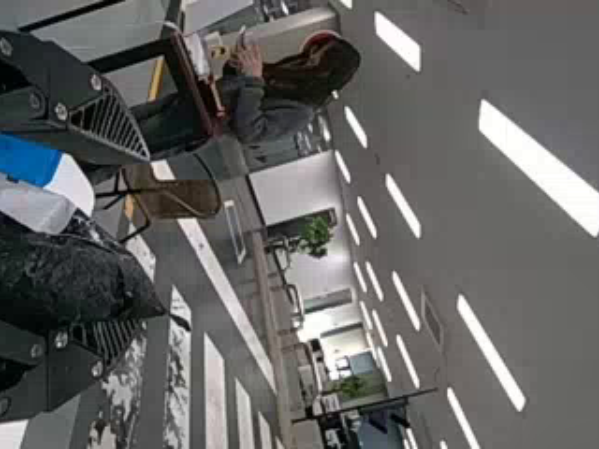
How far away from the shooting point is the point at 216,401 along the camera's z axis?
3503 mm

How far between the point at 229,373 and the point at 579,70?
3728mm

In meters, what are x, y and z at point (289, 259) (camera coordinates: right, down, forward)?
(-0.286, 0.904, 10.655)

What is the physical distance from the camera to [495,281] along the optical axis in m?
3.83

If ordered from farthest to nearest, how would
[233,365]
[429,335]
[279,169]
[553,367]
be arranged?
[279,169] > [429,335] > [233,365] > [553,367]

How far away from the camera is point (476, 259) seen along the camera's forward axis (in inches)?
162.18

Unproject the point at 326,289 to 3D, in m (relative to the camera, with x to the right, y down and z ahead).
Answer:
(0.725, 1.769, 11.208)

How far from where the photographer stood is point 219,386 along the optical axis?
375.2 centimetres

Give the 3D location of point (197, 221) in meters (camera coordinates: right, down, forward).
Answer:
(-1.233, -0.035, 4.844)

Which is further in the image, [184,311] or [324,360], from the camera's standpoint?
[324,360]

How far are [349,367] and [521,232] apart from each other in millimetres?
9085

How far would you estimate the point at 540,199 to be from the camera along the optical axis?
9.189 feet

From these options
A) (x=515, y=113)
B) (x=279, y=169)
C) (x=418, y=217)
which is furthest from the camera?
(x=279, y=169)

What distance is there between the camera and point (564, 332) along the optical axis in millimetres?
2922

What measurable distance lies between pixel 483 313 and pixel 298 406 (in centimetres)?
430.7

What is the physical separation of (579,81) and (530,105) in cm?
47.6

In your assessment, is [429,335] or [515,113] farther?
[429,335]

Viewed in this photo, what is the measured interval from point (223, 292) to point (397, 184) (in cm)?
310.9

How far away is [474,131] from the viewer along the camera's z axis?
11.453 ft

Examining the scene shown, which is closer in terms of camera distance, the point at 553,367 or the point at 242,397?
the point at 553,367

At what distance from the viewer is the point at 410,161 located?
17.760 feet

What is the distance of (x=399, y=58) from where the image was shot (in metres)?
4.86

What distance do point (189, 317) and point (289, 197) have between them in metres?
7.43
